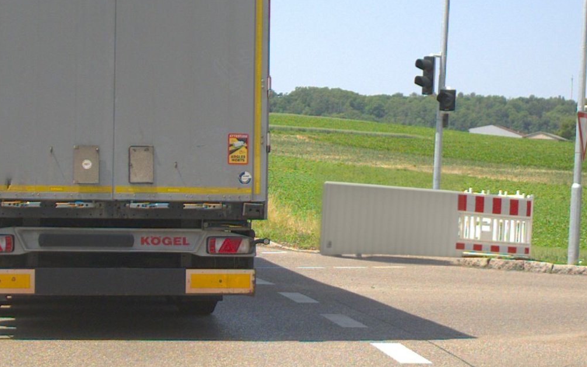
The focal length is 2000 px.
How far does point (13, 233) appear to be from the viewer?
701 inches

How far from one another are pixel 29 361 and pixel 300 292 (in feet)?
26.9

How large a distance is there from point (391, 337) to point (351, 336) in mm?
353

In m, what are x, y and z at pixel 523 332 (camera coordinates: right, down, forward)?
(2.06, 1.33, 17.99)

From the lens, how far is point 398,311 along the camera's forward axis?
67.2ft

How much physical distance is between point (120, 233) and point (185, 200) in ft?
10.9

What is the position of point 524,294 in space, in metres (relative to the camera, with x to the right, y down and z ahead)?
(2.77, 1.32, 24.08)

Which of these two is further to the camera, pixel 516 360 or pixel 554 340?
pixel 554 340

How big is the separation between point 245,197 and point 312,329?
272 centimetres

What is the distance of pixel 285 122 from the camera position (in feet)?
52.0

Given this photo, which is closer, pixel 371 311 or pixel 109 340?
pixel 109 340

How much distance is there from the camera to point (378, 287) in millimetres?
24808

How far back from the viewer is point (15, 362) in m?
14.9

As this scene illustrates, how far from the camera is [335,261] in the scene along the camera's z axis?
30192mm

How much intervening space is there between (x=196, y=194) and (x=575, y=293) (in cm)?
946

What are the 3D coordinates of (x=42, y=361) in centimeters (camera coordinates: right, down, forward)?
(-189, 134, 1508)

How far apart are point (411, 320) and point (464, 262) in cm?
1048

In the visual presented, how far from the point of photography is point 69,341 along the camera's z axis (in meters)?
16.5

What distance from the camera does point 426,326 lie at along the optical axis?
1871 cm

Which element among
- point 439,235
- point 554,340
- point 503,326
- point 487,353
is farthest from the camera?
point 439,235

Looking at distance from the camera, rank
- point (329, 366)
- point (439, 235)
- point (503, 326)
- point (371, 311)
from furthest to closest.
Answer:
point (439, 235), point (371, 311), point (503, 326), point (329, 366)

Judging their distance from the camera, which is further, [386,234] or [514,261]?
[386,234]

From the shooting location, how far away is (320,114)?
15.9m
